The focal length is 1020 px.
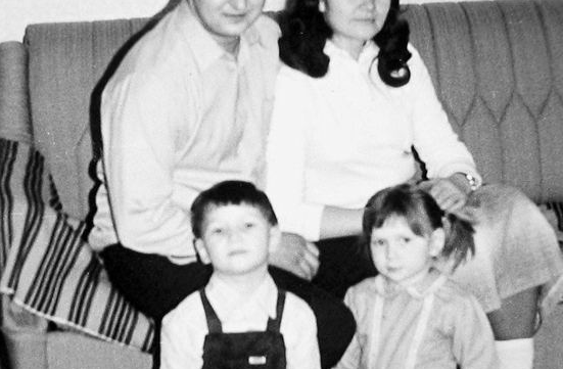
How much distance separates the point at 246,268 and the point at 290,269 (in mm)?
259

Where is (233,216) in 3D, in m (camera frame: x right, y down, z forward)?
(-0.09, 0.06, 1.80)

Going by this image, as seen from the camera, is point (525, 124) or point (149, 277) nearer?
point (149, 277)

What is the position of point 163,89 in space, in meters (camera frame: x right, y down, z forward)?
(-0.23, -0.18, 1.97)

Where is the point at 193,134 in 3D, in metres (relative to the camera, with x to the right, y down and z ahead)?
(-0.18, -0.10, 2.04)

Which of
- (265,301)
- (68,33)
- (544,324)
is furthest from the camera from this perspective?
(68,33)

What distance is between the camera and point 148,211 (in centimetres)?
197

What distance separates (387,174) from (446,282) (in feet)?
1.22

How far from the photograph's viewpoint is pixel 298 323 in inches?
73.1

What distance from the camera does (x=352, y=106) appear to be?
2238 millimetres

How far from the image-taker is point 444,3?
288cm

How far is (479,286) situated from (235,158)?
0.57 meters

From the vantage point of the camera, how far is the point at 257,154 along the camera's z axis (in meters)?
2.16

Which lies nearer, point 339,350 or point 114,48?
point 339,350

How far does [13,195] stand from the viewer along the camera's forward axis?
2.16 metres

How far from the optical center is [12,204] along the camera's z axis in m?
2.12

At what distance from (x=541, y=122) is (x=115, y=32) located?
3.83 feet

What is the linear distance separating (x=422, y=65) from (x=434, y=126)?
0.16 meters

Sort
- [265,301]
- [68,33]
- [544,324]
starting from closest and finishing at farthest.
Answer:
1. [265,301]
2. [544,324]
3. [68,33]

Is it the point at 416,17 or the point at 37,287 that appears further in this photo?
the point at 416,17

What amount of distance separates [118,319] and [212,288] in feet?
1.06

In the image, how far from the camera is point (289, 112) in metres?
2.19

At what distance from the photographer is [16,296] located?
2.06 m
